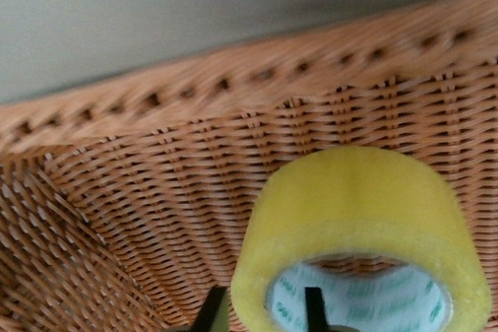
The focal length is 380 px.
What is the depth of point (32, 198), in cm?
19.7
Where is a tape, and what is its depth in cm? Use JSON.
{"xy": [354, 200], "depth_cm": 14.3}
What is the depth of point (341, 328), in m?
0.131
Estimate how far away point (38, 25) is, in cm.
16.2
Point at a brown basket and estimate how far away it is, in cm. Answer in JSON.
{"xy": [115, 187], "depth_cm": 20.2}
